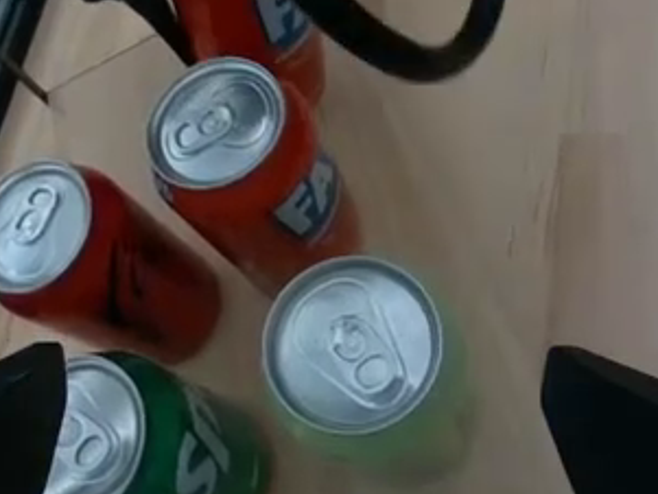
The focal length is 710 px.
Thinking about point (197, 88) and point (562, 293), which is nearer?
point (197, 88)

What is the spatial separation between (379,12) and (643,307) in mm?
238

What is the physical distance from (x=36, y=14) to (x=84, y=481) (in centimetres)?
43.9

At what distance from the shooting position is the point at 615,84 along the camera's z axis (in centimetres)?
40.5

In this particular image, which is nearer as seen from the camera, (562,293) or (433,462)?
(433,462)

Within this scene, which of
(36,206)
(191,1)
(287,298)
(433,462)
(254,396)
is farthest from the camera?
(254,396)

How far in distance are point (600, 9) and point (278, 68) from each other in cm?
20.8

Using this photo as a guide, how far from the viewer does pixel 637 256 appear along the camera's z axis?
36.9cm

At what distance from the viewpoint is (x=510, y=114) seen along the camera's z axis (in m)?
0.413

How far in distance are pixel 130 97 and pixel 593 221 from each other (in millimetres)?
275

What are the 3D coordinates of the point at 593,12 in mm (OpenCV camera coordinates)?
(149, -134, 425)

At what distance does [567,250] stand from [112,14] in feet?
1.187

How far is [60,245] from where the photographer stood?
25.6 centimetres

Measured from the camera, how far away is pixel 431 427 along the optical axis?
0.705 feet

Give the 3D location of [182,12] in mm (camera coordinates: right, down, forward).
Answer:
(-64, -101, 300)

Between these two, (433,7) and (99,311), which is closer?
(99,311)

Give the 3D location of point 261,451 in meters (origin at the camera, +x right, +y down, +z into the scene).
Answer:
(-0.032, 0.094, 0.324)

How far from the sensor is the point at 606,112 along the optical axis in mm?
401

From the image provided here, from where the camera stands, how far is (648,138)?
39.0 centimetres

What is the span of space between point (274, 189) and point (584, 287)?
0.190m

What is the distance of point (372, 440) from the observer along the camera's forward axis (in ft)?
0.682

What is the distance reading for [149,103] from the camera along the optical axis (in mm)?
424

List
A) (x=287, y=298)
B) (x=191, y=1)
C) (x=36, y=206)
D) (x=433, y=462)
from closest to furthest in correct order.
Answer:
1. (x=287, y=298)
2. (x=36, y=206)
3. (x=191, y=1)
4. (x=433, y=462)
